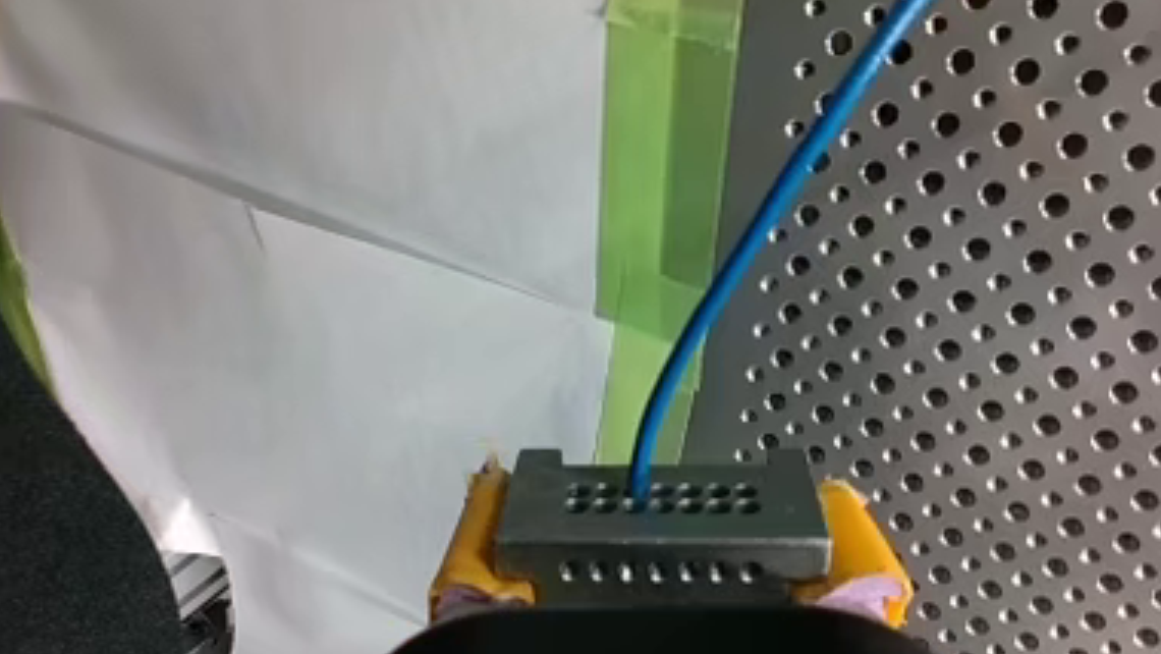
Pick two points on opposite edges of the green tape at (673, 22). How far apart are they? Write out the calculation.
Physical size ≈ 4.7 cm
Opposite edges: (603, 221), (716, 226)
Size in the image = √((716 − 603)² + (226 − 221)²) = 113 px
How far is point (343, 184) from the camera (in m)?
0.423
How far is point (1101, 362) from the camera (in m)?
0.325
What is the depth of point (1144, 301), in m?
0.309
